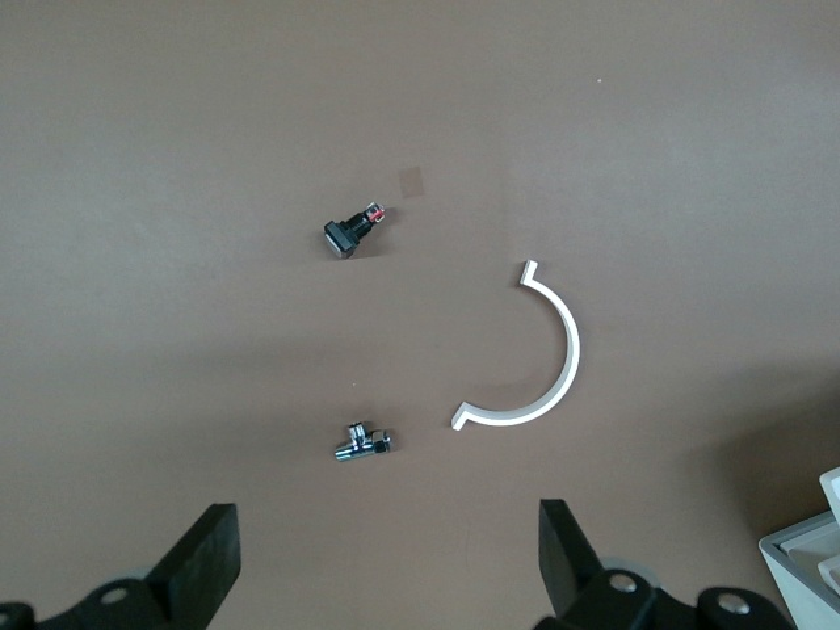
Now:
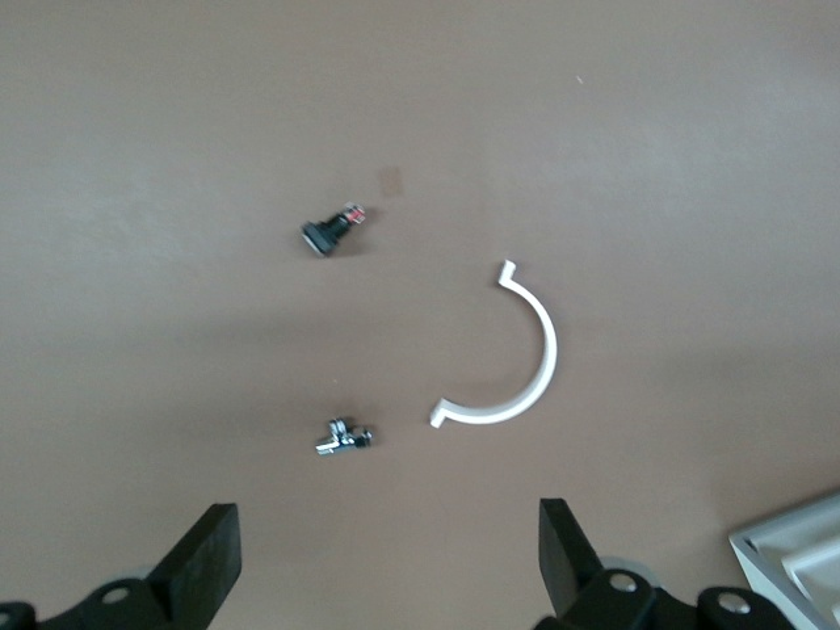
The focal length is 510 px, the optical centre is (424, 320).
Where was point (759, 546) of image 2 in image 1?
[789, 551]
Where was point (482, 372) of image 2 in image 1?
[504, 373]
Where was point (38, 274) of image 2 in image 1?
[52, 277]
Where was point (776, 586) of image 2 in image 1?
[813, 591]
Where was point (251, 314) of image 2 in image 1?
[269, 316]
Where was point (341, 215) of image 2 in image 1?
[363, 215]
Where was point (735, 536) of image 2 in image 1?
[764, 541]
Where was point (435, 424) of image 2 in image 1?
[456, 427]
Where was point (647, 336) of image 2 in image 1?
[671, 336]
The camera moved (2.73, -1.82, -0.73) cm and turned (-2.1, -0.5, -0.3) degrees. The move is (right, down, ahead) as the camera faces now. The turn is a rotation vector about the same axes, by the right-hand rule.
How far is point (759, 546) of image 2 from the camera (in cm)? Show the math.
Match in image 1: (789, 551)
Lens distortion: small
With the camera's turn undone = (789, 551) rotated by (2.1, 0.5, 0.3) degrees = (789, 532)
Shift in x = 789 - 759 = 30 px
Pixels from centre = 789 - 424 = 365 px
Depth = (focal length * move right - pixels from centre * move ahead) / shift = (510 * 2.73 - 365 * (-0.73)) / 30 = (1392.3 - (-266.45)) / 30 = 1658.75 / 30 = 55.3 cm
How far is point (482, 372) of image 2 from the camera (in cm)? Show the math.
Match in image 1: (504, 373)
Lens distortion: small
With the camera's turn undone = (504, 373) rotated by (2.1, 0.5, 0.3) degrees = (508, 355)
Shift in x = 508 - 482 = 26 px
Pixels from centre = 508 - 424 = 84 px
Depth = (focal length * move right - pixels from centre * move ahead) / shift = (510 * 2.73 - 84 * (-0.73)) / 26 = (1392.3 - (-61.32)) / 26 = 1453.62 / 26 = 55.9 cm
